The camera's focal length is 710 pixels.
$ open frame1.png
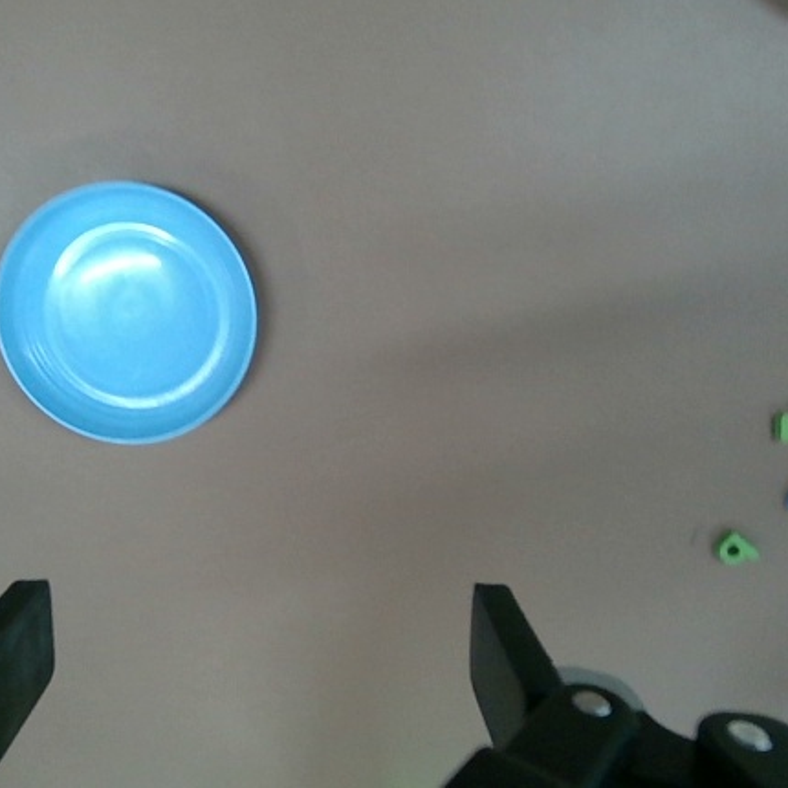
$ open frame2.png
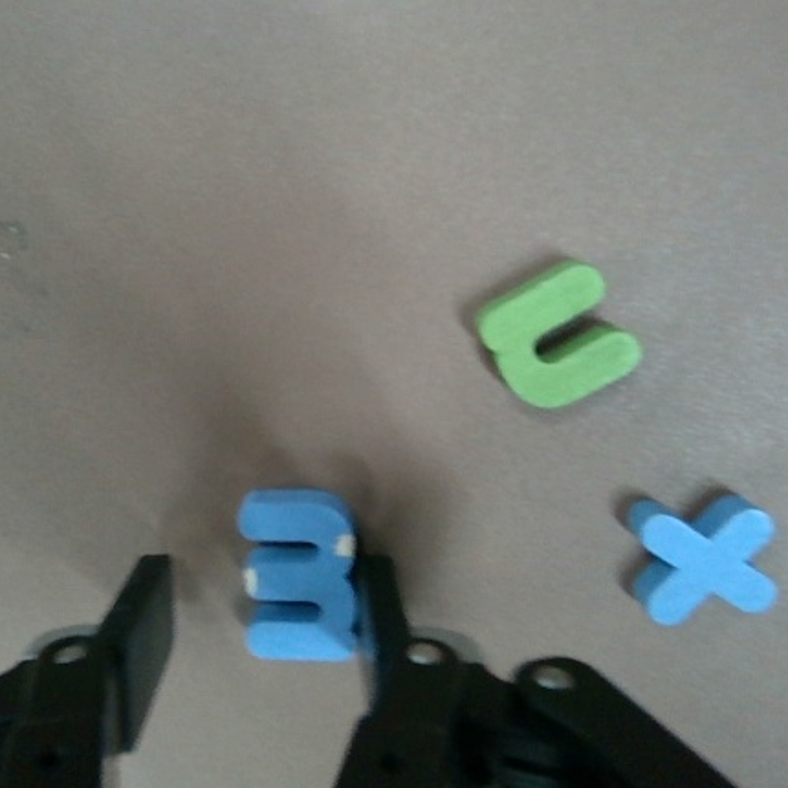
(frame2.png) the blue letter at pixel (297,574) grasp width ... 0.022 meters
